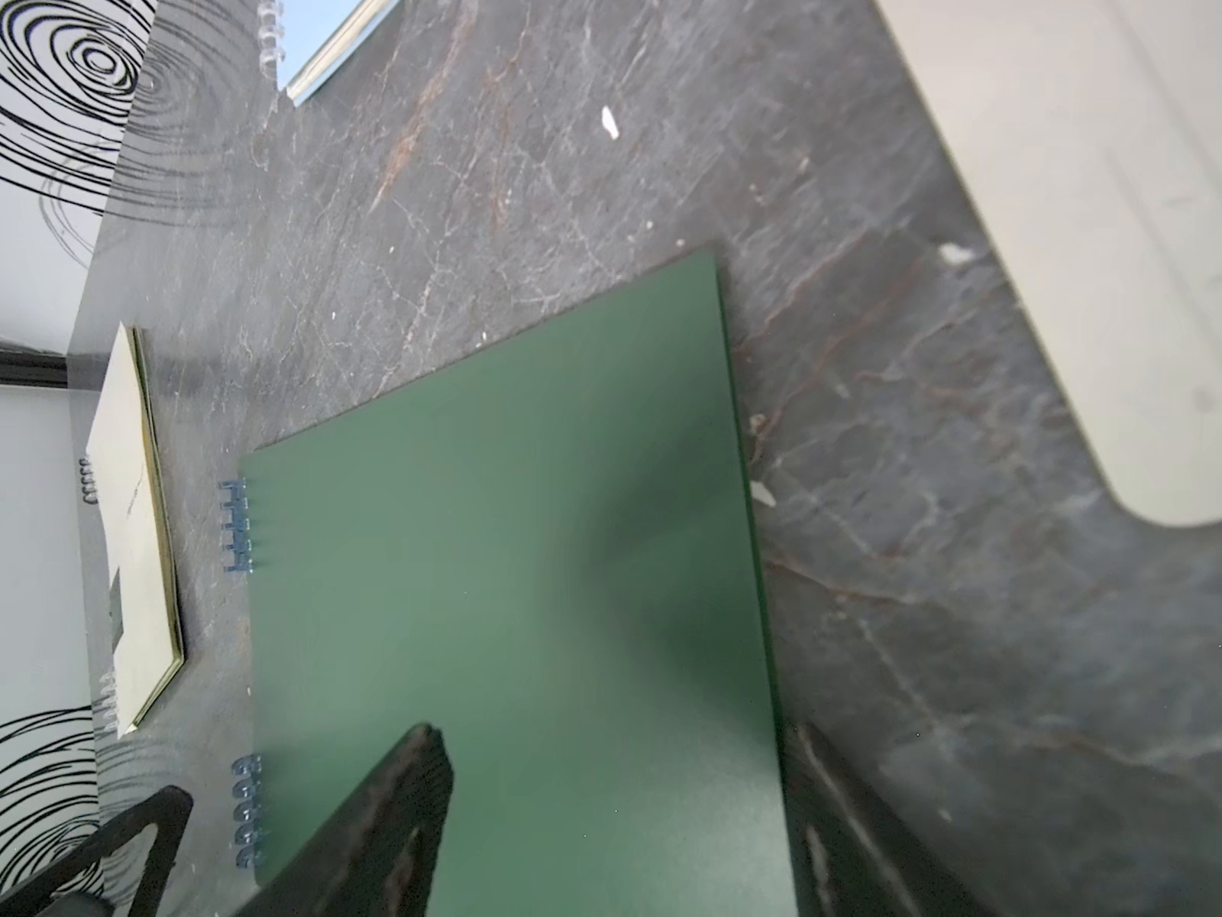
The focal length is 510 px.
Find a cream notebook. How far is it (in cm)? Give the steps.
Position in the image: (122, 441)
Edges: (112, 350), (151, 704)
Span in pixels = sqrt((151 - 112)^2 + (704 - 350)^2) = 356 px
Physical span: about 27.0 cm
Distance = focal length * physical span / span in pixels = 510 * 27.0 / 356 = 38.7 cm
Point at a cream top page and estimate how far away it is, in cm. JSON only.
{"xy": [1151, 131], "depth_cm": 6.8}
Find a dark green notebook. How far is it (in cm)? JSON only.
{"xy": [504, 581], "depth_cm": 14.2}
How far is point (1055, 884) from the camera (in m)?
0.074
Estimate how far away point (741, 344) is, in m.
0.103
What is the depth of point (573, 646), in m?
0.127
